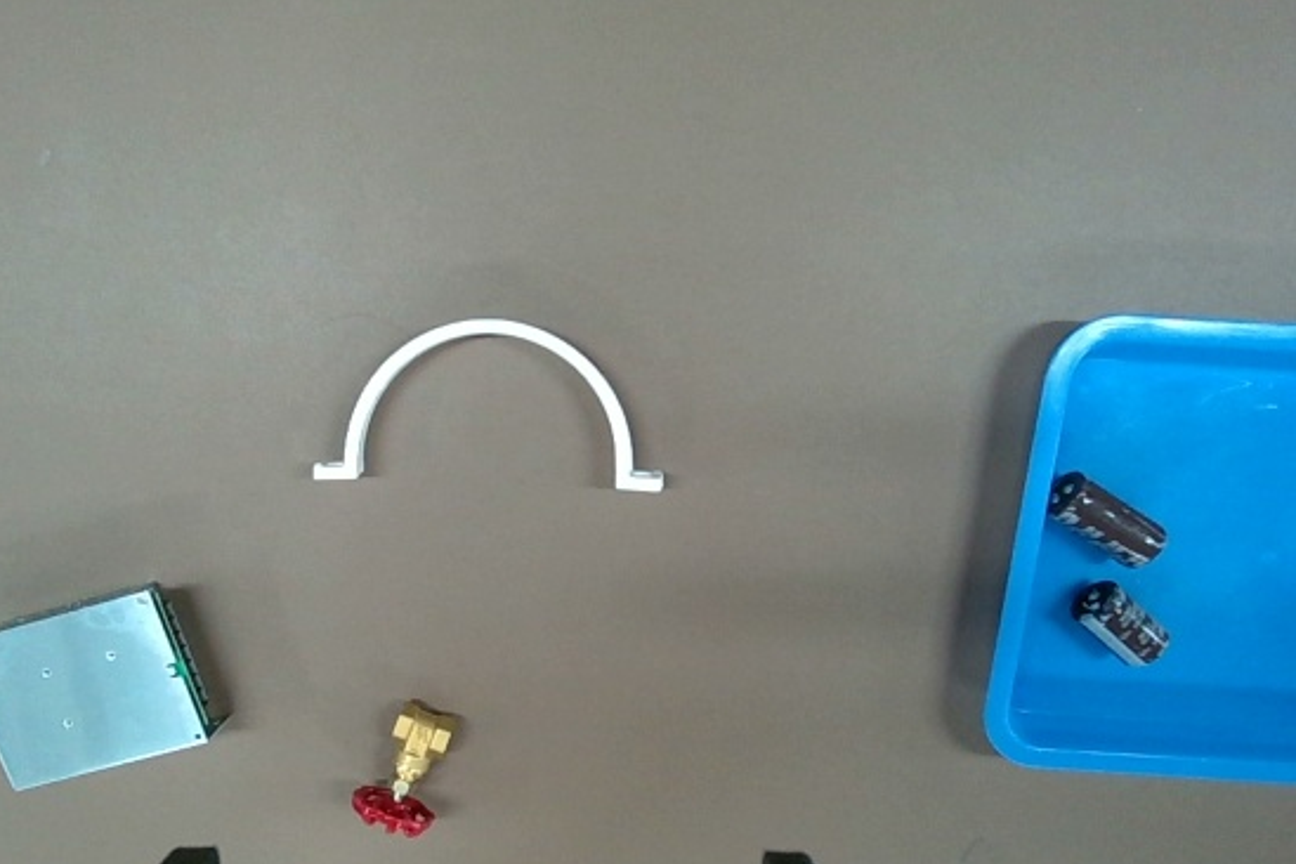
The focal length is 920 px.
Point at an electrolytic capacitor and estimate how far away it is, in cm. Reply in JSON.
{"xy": [1094, 511], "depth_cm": 50.9}
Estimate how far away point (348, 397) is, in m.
0.53
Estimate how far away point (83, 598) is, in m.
0.56
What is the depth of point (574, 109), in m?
0.49
